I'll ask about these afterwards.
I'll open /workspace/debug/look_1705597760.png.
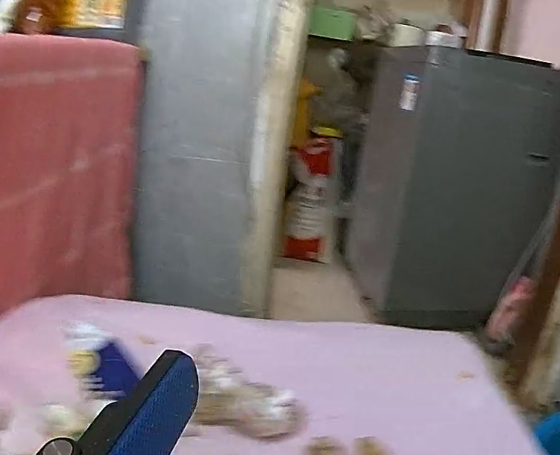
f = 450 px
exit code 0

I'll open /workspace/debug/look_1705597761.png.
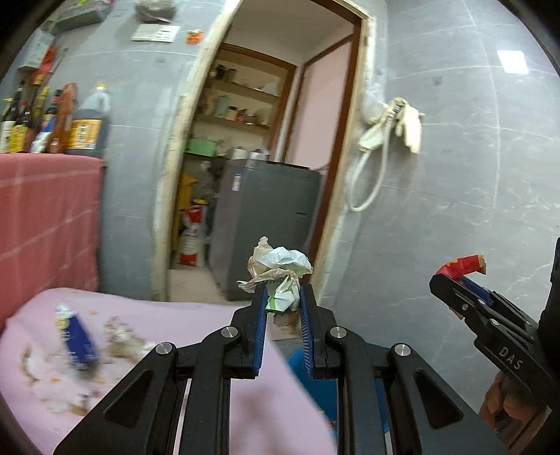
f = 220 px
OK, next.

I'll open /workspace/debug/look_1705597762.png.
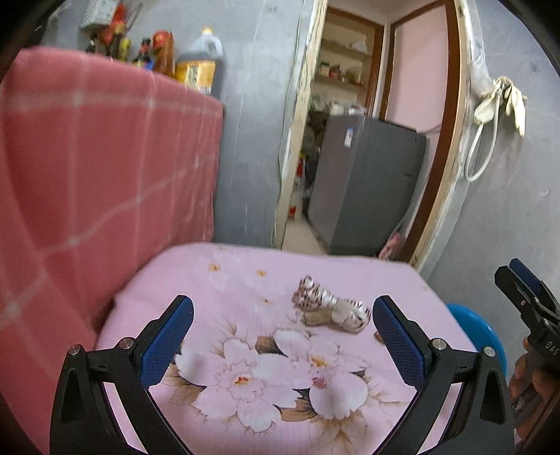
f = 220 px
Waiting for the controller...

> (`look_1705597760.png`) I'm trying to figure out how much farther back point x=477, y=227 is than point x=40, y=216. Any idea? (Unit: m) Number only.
0.772
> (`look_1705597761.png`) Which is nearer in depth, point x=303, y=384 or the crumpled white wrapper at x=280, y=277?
crumpled white wrapper at x=280, y=277
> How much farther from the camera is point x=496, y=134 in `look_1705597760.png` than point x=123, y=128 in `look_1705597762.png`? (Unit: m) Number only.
0.980
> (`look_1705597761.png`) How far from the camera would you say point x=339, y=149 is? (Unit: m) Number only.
0.940
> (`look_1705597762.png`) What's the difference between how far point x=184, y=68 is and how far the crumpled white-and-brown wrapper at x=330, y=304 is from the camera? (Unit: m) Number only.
0.176
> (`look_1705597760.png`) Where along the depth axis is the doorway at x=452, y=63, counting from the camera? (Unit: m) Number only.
1.043
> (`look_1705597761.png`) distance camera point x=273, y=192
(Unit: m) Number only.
1.188
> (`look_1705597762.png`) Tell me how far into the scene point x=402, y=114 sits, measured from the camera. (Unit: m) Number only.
1.262
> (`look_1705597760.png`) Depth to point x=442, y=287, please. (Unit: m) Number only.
1.270
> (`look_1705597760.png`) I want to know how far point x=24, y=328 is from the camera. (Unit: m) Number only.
0.346
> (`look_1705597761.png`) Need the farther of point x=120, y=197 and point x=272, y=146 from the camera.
point x=272, y=146
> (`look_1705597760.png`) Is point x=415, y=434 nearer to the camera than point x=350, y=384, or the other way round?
point x=415, y=434
